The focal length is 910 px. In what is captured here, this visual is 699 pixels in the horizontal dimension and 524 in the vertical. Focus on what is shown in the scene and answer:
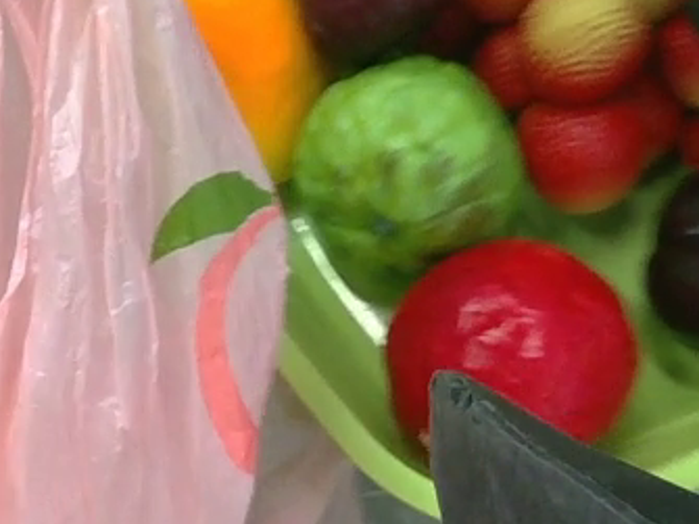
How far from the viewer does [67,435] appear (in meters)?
0.168

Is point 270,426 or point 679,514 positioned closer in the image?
point 679,514

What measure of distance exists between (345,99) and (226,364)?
0.136 m

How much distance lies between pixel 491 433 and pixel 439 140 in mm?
171

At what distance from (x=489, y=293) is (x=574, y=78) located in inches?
2.77

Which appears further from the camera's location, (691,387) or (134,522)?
(691,387)

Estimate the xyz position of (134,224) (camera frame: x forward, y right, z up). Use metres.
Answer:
(0.167, -0.041, 0.007)

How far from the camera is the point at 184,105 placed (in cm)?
17.0

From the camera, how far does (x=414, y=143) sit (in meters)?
0.282

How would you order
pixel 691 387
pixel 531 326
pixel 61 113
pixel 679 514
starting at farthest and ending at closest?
1. pixel 691 387
2. pixel 531 326
3. pixel 61 113
4. pixel 679 514

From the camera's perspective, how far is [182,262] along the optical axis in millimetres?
173

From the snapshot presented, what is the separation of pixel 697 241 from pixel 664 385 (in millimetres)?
52

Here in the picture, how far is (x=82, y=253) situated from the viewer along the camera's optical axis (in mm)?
164

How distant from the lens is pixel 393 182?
28.4 centimetres

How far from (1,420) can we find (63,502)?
0.067ft

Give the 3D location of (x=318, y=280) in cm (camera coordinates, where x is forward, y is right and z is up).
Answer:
(33.9, -1.3, -0.7)

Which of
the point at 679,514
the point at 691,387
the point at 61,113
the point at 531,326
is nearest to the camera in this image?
the point at 679,514

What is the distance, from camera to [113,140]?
0.163 m

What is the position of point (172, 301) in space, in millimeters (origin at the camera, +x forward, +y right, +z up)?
(173, -35, -8)

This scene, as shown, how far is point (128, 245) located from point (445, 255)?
15.2 centimetres

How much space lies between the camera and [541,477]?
10.4 centimetres

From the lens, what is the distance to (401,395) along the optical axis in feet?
0.918

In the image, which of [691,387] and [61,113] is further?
[691,387]
